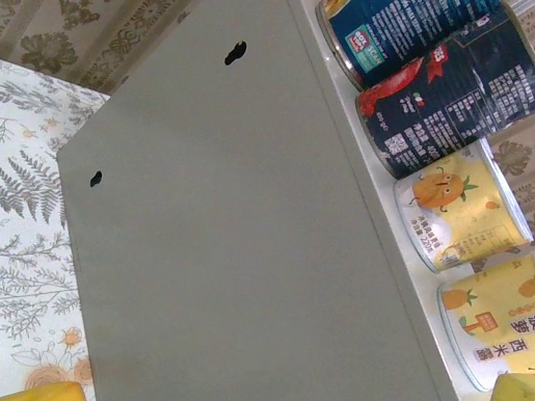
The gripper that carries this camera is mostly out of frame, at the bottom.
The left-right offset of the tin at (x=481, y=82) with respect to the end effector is 12 cm to the right.
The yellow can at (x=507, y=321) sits 20 cm from the gripper's fingertips.
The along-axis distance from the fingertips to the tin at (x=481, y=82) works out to 20 cm.
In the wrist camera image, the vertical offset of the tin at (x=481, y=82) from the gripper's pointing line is 6 cm up.
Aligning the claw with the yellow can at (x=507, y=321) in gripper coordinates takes 13 cm to the right and 7 cm down.
